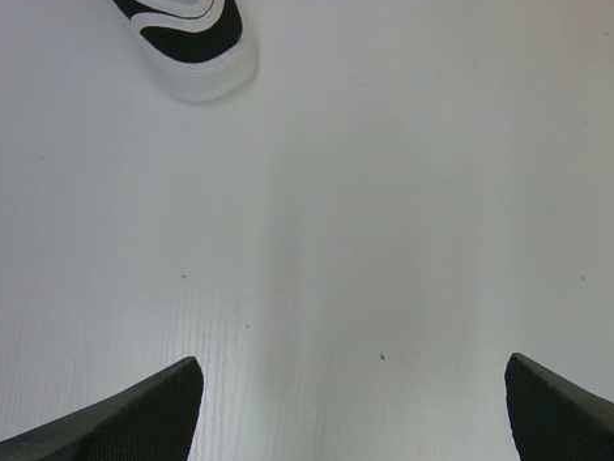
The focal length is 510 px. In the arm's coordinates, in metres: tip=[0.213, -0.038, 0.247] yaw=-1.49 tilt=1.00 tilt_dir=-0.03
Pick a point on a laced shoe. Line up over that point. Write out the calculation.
Laced shoe: at (184, 31)
Going straight down, the gripper lands at: (299, 361)
Gap right in the image ~ -0.079 m
Gap up in the image ~ 0.208 m
Image right, in the arm's axes = (cos(yaw), sin(yaw)) = (cos(-1.49), sin(-1.49)) = (0.081, -0.997)
Image up, in the arm's axes = (-sin(yaw), cos(yaw)) = (0.997, 0.081)
Move = gap right * image right + gap up * image up = -0.079 * (0.081, -0.997) + 0.208 * (0.997, 0.081) = (0.201, 0.096) m
Goal = tip + move = (0.213, -0.038) + (0.201, 0.096) = (0.414, 0.058) m
Distance to move = sqrt(0.201**2 + 0.096**2) = 0.223 m
Lined up already (within 0.02 m)? 0.223 >= 0.02, so no
